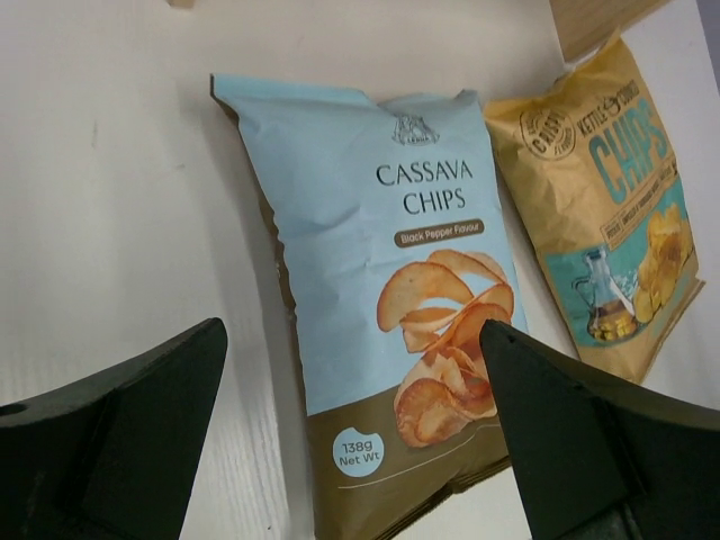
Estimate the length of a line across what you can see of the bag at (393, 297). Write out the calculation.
True size: about 25.3 cm
Opposite edges: (345, 89), (441, 501)
Size in pixels = sqrt((441 - 345)^2 + (501 - 89)^2) = 423 px
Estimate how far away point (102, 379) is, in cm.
9.1
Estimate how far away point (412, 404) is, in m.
0.23
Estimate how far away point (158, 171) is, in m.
0.25
